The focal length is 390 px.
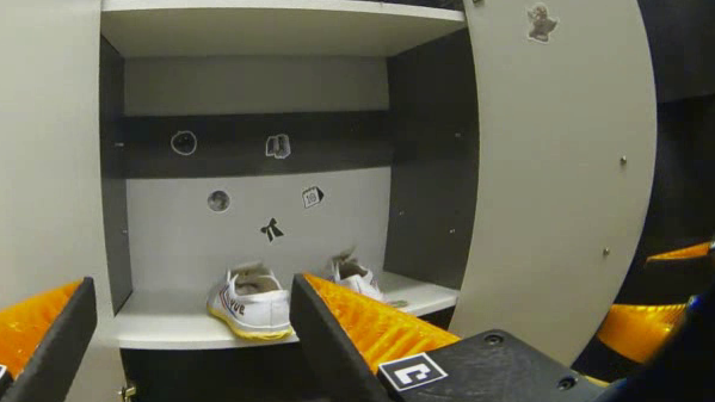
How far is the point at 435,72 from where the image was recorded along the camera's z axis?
1.846 feet

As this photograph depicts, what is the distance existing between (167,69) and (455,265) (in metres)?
0.593

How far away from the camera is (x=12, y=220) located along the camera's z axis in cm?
14.0

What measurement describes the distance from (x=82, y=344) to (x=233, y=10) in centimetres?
39.0

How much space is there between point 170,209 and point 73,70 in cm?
41.7

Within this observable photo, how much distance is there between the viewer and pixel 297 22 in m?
0.418

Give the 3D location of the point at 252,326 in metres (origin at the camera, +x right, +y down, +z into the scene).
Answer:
(-0.107, 0.170, 0.418)

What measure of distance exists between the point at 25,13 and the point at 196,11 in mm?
242

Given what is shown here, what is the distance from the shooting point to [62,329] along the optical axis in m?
0.091

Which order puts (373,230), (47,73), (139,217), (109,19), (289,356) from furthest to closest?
1. (373,230)
2. (289,356)
3. (139,217)
4. (109,19)
5. (47,73)

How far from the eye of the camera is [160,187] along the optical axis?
58.3 centimetres

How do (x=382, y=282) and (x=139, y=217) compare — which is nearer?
(x=139, y=217)

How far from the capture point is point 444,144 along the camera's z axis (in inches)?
22.66

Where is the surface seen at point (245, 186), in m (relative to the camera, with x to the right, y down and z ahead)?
(-0.195, -0.027, 0.646)

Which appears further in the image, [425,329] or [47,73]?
[47,73]

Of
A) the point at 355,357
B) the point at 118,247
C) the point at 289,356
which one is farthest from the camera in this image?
the point at 289,356

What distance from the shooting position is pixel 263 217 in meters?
0.672

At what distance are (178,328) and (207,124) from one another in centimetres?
38.2

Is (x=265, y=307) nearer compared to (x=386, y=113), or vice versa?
(x=265, y=307)

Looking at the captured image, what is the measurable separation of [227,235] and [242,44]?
37.5 cm

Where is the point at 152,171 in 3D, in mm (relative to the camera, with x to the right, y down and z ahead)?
(-341, -49, 571)

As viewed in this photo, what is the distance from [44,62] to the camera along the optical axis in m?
0.163

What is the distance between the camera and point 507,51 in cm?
40.9
